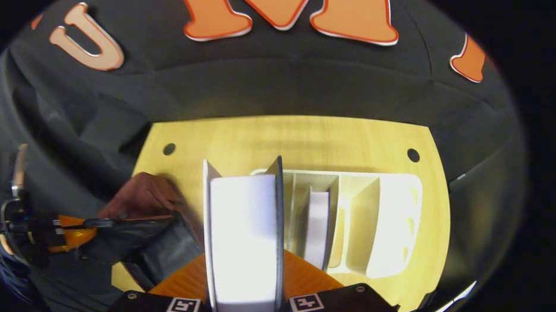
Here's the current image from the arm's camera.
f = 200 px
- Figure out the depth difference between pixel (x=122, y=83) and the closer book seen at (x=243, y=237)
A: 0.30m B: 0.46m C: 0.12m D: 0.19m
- A
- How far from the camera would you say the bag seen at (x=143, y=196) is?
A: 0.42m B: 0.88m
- A
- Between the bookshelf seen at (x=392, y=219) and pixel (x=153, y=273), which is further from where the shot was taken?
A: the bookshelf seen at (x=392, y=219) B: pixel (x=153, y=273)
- B
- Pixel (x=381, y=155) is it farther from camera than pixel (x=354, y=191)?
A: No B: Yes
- B
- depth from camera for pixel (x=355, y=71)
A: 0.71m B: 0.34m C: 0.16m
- B
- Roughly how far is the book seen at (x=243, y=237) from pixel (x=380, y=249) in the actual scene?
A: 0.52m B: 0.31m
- B
